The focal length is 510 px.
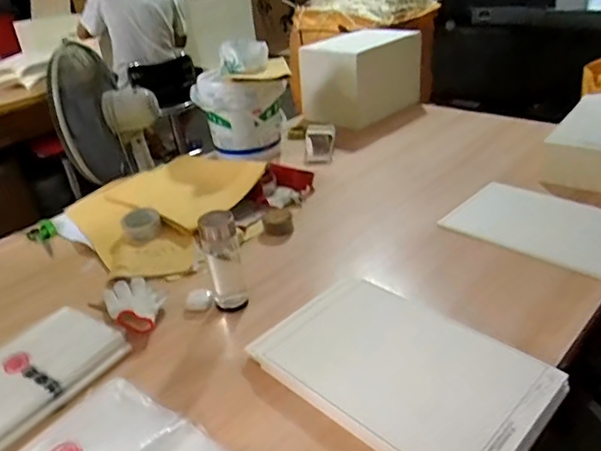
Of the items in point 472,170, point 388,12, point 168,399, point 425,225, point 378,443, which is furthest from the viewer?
point 388,12

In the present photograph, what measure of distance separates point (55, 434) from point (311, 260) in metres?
0.621

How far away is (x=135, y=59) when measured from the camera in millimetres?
2489

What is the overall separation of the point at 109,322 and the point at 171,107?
194.3 centimetres

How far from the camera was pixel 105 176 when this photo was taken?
1554mm

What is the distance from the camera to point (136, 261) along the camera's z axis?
1090 mm

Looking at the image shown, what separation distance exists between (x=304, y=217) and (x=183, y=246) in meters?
0.283

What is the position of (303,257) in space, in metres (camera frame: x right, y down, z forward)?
(0.006, 0.074, 1.177)

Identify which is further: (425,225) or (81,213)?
(81,213)

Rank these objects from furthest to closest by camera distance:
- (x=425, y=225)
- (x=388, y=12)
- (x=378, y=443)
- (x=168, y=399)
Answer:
1. (x=388, y=12)
2. (x=425, y=225)
3. (x=168, y=399)
4. (x=378, y=443)

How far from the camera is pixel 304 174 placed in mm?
1338

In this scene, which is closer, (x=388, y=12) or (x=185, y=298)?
(x=185, y=298)

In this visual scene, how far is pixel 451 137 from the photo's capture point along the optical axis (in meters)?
1.574

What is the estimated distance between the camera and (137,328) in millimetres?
890

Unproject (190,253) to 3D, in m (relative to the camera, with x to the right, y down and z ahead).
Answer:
(-0.245, 0.062, 1.136)

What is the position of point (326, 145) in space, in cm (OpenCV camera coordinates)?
(7.5, -23.6, 150.9)

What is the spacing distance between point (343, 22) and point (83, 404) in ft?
6.318

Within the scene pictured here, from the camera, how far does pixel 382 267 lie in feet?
3.676

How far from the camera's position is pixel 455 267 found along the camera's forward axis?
1047 millimetres

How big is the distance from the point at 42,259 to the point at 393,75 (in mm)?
1159

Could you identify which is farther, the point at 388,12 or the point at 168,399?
the point at 388,12

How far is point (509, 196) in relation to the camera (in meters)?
1.194

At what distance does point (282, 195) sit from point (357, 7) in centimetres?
126.5
